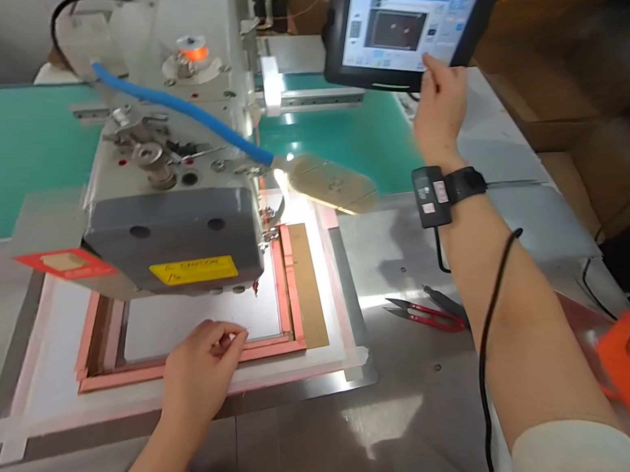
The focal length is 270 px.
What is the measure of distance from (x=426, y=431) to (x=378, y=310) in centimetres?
15.5

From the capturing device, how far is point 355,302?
0.407 meters

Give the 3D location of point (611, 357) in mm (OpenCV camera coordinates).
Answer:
(601, 247, 536)

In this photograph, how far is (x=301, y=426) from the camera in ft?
1.097

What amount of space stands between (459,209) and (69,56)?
15.97 inches

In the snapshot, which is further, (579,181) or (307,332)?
(579,181)

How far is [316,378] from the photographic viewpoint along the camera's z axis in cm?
35.8

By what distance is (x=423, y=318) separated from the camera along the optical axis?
39.8 cm

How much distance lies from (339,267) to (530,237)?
2.222 ft

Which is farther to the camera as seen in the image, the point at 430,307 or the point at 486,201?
the point at 430,307

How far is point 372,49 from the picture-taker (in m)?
0.374

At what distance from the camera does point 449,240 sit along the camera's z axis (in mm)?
327

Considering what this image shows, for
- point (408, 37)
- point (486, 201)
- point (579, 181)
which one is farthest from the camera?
point (579, 181)

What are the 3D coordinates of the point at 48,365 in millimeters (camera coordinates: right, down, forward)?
(-352, 171, 350)

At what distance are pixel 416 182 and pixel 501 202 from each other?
0.615 meters

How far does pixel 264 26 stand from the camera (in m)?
0.950

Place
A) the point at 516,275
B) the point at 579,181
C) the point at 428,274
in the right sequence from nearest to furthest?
1. the point at 516,275
2. the point at 428,274
3. the point at 579,181

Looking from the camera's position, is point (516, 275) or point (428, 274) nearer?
point (516, 275)

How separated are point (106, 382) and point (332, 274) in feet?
1.084

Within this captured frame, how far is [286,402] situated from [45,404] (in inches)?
11.70

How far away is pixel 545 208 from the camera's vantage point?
0.736m

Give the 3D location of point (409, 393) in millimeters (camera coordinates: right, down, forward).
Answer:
(126, 210, 353)

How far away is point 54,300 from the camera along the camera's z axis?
15.26 inches
